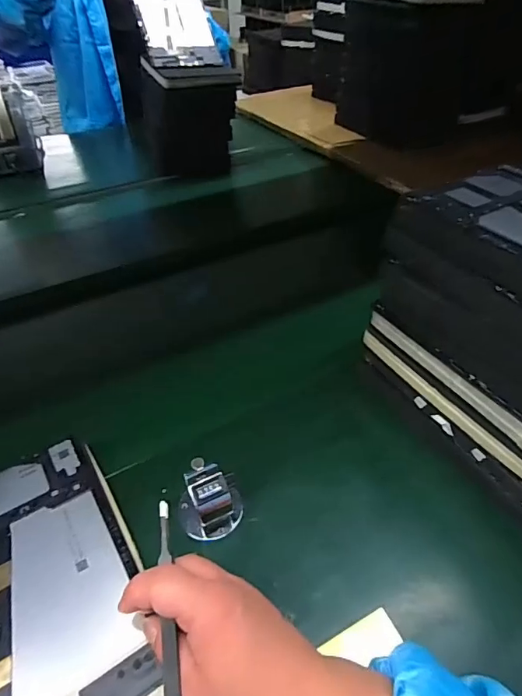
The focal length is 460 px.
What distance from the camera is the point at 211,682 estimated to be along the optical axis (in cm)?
25.5

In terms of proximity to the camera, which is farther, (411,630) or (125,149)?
(125,149)

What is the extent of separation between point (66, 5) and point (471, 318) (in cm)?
123.1

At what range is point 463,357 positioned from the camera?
0.378 meters

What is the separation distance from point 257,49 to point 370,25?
38.15 inches

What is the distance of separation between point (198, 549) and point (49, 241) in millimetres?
739

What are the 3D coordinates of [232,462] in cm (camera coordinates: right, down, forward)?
(-2.5, 10.4, 41.9)

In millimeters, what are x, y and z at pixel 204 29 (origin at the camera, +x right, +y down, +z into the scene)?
(-117, -668, 949)

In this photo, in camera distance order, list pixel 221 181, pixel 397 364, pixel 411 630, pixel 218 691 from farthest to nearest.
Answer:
pixel 221 181
pixel 397 364
pixel 411 630
pixel 218 691

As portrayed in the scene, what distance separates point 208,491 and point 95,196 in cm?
75.7

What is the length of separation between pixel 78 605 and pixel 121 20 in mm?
1295

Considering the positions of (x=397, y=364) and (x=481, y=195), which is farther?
(x=397, y=364)

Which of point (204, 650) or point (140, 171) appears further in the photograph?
point (140, 171)

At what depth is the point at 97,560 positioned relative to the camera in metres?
0.347

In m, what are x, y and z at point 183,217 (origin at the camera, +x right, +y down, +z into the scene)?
(-0.170, -0.289, 1.010)

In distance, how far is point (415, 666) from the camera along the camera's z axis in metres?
0.258

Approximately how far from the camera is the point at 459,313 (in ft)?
1.202

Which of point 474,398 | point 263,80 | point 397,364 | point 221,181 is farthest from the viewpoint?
point 263,80

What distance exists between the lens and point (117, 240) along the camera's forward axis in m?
0.972

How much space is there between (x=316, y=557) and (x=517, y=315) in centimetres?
24.5

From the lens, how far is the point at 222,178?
1.001 metres

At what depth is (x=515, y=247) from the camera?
0.319 metres

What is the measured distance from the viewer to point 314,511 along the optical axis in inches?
16.04
